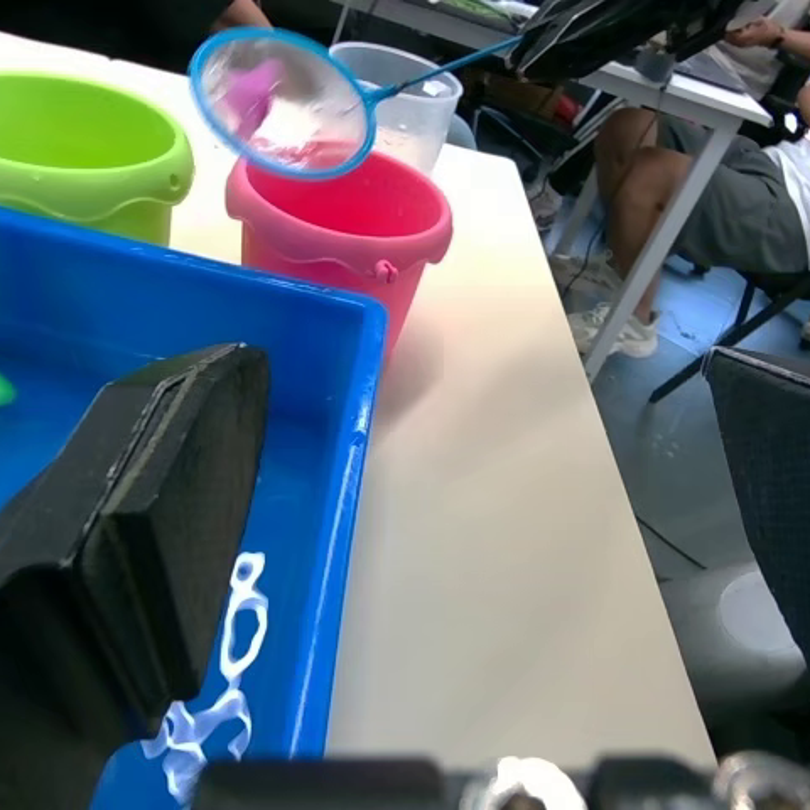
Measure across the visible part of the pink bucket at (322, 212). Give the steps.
True size ≈ 9.5 cm
Edges: (238, 161), (421, 273)
Size in the image = √((421 − 238)² + (273 − 161)²) = 215 px
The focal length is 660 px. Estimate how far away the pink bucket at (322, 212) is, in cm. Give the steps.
Depth = focal length × true size / size in the image = 660 × 9.5 / 215 = 29.2 cm
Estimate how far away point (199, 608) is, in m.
0.070
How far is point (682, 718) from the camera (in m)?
0.264
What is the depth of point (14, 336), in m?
0.277
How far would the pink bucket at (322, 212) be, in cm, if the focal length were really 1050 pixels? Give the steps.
Depth = focal length × true size / size in the image = 1050 × 9.5 / 215 = 46.4 cm
